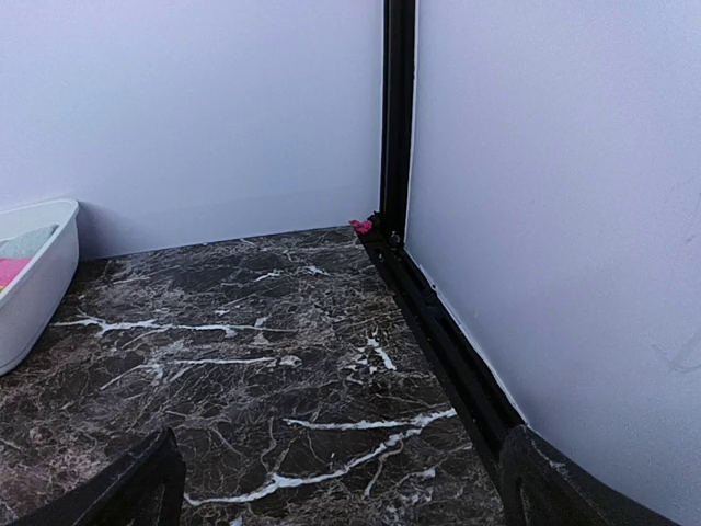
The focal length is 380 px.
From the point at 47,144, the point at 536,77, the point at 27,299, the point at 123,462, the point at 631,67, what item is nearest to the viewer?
the point at 123,462

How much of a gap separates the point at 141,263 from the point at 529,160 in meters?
0.421

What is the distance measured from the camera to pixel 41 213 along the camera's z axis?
0.388 m

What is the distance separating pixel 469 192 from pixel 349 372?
0.661 ft

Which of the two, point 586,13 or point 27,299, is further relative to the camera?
point 27,299

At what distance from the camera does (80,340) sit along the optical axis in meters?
0.294

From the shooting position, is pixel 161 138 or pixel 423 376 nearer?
pixel 423 376

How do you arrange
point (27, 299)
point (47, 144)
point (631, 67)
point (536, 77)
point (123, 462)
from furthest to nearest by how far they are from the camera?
point (47, 144)
point (27, 299)
point (536, 77)
point (631, 67)
point (123, 462)

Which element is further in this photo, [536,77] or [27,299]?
[27,299]

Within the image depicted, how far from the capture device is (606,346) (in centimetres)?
19.3

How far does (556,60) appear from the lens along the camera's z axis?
198mm

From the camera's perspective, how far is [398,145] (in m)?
0.454

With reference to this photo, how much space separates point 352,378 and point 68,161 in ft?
1.424

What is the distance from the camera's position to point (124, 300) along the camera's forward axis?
0.347 m

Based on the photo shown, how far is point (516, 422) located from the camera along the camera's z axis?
0.256 m

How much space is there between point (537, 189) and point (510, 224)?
4.5 cm

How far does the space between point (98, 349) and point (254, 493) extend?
8.02 inches

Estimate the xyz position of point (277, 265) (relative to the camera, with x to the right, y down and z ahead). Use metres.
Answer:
(-0.068, 0.002, 0.401)

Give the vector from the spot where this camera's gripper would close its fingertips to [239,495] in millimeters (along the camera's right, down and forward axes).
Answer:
(-60, 85, 94)

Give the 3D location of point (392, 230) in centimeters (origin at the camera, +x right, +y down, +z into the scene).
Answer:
(7.2, -4.6, 51.6)

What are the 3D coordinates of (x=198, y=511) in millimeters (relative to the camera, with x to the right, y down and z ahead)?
(-83, 145, 176)

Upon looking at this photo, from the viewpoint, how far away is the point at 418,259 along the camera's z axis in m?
0.480

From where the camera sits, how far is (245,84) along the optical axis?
0.401m

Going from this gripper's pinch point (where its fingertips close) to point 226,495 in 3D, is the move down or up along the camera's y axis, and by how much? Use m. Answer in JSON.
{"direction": "down", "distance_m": 0.085}

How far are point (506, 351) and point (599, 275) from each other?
0.129 m

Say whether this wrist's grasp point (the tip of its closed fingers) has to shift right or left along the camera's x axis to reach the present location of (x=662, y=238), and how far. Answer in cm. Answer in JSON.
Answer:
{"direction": "right", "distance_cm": 17.0}

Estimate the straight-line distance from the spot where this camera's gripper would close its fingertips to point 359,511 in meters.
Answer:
0.124
